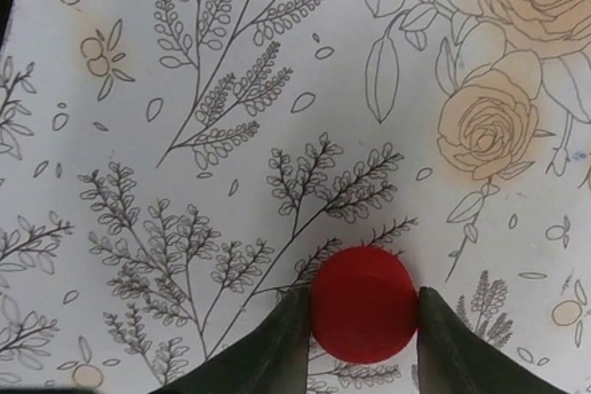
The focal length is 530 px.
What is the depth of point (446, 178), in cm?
14.2
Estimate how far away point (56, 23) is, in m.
0.121
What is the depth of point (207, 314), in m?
0.153
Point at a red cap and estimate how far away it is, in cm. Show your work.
Location: (362, 290)
Edge pixels: (364, 246), (364, 363)
Apparent size = 363 − 246 = 117 px
True size ≈ 3.3 cm
Distance from the camera = focal length × true size ÷ apparent size = 530 × 3.3 ÷ 117 = 14.9 cm
